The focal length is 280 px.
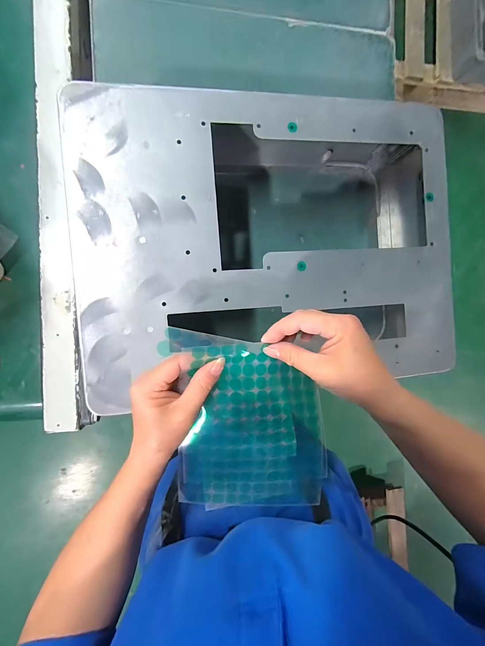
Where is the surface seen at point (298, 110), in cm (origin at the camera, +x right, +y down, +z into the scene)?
(6.5, -24.6, 32.9)

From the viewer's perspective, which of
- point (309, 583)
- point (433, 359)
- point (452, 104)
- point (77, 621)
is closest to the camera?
point (309, 583)

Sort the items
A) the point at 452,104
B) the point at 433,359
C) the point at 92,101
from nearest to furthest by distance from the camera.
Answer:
1. the point at 92,101
2. the point at 433,359
3. the point at 452,104

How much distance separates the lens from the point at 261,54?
462mm

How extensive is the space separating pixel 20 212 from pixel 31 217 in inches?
0.60

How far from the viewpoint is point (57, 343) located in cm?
40.8

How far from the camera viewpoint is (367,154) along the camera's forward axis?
45.9 cm

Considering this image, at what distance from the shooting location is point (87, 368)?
11.71 inches

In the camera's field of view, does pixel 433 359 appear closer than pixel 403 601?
No

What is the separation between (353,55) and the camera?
1.607 feet

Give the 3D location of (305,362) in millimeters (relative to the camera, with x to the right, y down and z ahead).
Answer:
(54, 34, 244)

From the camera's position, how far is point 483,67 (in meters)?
1.13

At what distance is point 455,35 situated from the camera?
46.43 inches

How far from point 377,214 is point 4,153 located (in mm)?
566

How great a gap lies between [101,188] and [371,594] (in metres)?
0.42

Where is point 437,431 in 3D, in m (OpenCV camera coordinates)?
(0.153, 0.085, 0.223)

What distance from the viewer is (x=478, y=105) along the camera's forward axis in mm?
1346

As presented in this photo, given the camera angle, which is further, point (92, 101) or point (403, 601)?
point (92, 101)

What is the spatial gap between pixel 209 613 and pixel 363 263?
0.36 meters

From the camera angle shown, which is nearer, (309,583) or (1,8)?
(309,583)

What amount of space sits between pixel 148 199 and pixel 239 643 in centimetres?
36.4

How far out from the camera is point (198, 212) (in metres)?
0.32

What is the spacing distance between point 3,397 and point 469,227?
1806 mm
